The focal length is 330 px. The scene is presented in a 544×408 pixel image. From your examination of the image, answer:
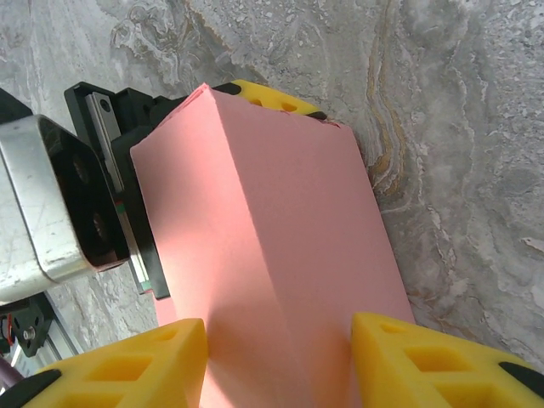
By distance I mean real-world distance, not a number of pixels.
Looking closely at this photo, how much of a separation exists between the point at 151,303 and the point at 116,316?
0.051 metres

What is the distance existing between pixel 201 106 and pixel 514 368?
0.091 meters

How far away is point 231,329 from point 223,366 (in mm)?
13

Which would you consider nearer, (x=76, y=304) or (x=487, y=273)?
(x=487, y=273)

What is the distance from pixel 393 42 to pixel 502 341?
14.6 cm

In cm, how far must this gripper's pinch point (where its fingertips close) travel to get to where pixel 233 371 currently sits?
1.7

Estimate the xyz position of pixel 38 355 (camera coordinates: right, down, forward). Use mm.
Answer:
(-267, 172, 374)

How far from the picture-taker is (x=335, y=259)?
0.368 ft

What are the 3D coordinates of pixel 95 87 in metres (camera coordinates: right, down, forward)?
(-0.081, -0.053, 0.150)

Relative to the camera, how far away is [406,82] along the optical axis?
0.161 metres

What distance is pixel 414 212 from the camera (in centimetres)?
15.9

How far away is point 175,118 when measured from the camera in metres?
0.098

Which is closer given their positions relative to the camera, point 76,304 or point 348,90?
point 348,90

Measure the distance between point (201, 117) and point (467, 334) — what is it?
146 millimetres

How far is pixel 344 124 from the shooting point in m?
0.178

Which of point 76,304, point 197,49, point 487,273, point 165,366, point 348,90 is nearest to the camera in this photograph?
point 165,366

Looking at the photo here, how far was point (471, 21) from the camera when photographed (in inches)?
5.74

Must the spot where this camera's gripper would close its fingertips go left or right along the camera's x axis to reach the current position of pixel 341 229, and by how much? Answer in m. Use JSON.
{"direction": "right", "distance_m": 0.024}

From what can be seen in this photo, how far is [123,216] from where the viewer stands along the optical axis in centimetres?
13.7

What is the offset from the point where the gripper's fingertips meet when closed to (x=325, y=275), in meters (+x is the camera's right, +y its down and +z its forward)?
(0.015, -0.013, 0.010)

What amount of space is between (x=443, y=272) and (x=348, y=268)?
6.3 centimetres

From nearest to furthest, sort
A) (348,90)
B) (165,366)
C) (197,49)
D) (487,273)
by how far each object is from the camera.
1. (165,366)
2. (487,273)
3. (348,90)
4. (197,49)

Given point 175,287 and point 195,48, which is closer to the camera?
point 175,287

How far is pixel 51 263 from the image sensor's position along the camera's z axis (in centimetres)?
8.1

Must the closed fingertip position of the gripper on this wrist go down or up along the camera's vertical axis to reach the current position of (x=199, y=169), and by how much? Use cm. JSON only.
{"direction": "up", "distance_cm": 4.5}

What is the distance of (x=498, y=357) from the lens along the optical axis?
64 mm

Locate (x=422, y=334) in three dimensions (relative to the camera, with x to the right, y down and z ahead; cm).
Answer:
(3.4, 3.0, 7.5)
